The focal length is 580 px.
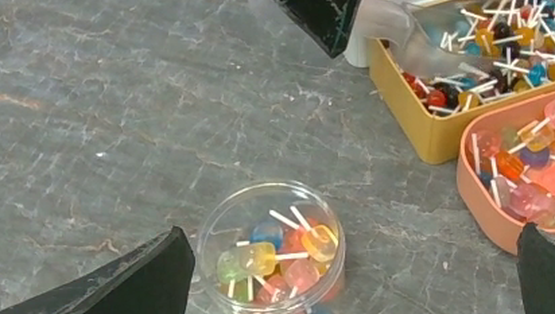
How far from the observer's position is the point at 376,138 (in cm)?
43.9

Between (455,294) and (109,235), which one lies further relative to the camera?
(109,235)

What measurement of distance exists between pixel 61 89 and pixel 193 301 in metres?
0.236

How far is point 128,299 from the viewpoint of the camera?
0.114 metres

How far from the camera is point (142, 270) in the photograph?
0.393 feet

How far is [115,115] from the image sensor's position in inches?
19.19

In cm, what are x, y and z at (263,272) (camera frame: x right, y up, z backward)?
(-0.7, -6.9, -34.9)

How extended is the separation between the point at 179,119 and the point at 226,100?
0.131ft

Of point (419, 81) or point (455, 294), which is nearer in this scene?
point (455, 294)

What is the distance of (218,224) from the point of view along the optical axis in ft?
1.167

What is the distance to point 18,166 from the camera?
18.31 inches

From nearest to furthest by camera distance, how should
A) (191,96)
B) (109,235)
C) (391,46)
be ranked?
(109,235) → (391,46) → (191,96)

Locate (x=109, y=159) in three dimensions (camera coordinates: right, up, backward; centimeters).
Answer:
(-12.4, -0.2, -45.8)

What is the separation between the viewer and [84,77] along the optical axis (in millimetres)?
519

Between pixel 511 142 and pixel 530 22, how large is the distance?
120mm

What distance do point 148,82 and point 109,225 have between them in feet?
0.456

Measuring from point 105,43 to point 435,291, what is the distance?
36.3 cm

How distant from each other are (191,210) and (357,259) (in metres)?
0.122

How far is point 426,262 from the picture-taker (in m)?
0.369

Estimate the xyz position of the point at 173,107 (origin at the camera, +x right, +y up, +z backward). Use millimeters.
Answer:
(-82, 40, -484)

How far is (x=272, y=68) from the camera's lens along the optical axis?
500mm

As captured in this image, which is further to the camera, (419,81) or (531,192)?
(419,81)

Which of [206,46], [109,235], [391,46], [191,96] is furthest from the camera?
[206,46]
